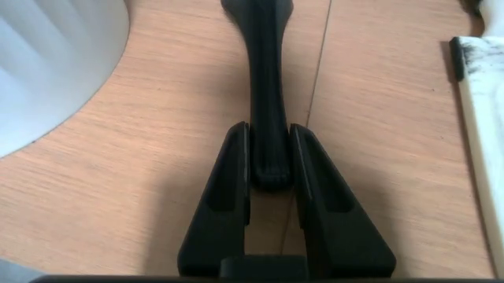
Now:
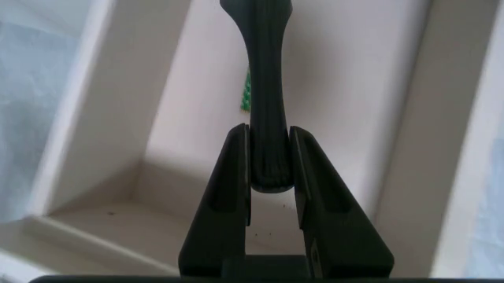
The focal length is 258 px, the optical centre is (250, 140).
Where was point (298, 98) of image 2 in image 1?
out of view
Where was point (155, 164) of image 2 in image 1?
out of view
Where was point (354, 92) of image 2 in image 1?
out of view
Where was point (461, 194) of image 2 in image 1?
out of view
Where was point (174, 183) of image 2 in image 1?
out of view
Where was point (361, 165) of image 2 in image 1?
out of view
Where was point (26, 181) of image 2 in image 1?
out of view
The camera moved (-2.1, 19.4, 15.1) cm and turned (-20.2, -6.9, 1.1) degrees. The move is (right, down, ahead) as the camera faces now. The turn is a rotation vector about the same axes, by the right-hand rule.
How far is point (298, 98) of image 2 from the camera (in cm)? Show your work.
Match in image 1: out of view, so can't triangulate
Depth by eye: about 33.2 cm
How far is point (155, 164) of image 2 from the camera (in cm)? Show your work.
Match in image 1: out of view, so can't triangulate
Depth by eye: about 36.9 cm
